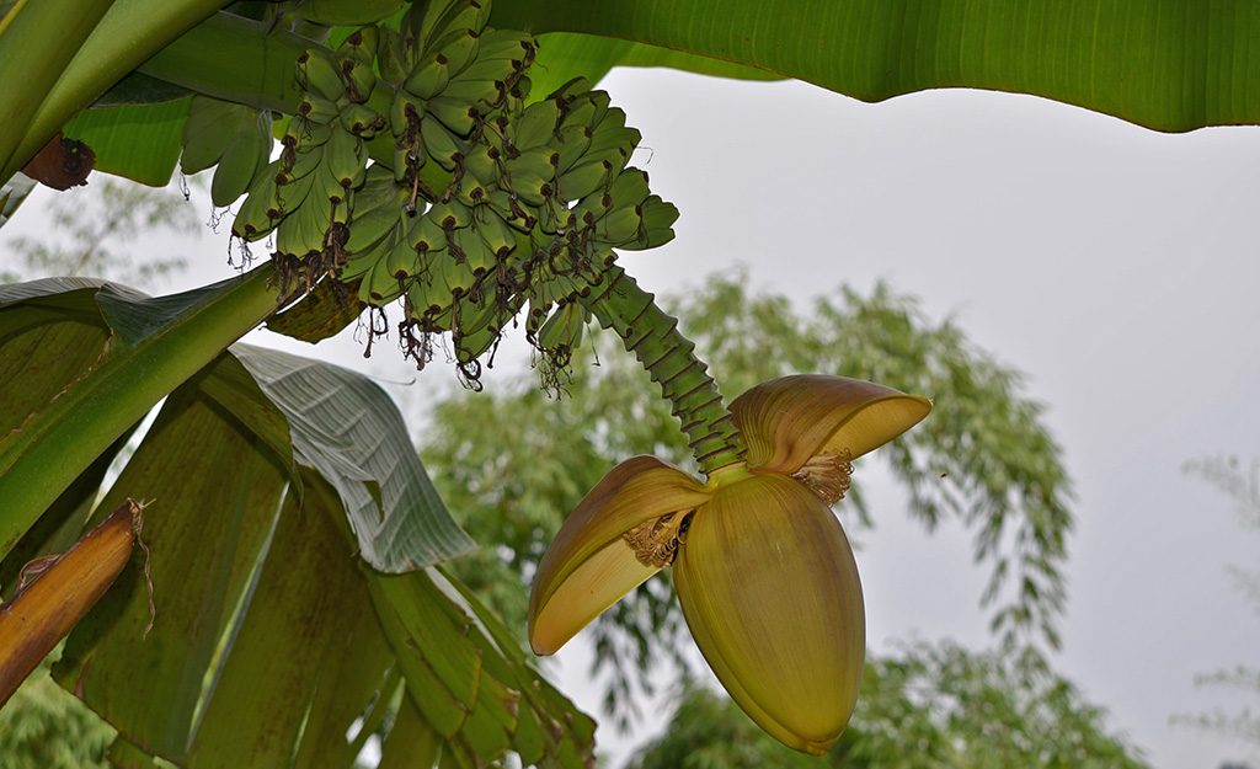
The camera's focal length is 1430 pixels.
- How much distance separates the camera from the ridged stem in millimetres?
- Roughly 994 mm
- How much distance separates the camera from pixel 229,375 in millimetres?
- Roughly 1158 mm
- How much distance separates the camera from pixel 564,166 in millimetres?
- Roughly 1025 mm
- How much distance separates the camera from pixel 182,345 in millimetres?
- Roughly 967 mm
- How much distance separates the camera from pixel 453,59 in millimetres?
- Roughly 990 mm
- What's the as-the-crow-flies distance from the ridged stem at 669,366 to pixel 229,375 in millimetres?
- Roughly 388 mm
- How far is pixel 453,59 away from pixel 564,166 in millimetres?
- Roughly 108 mm
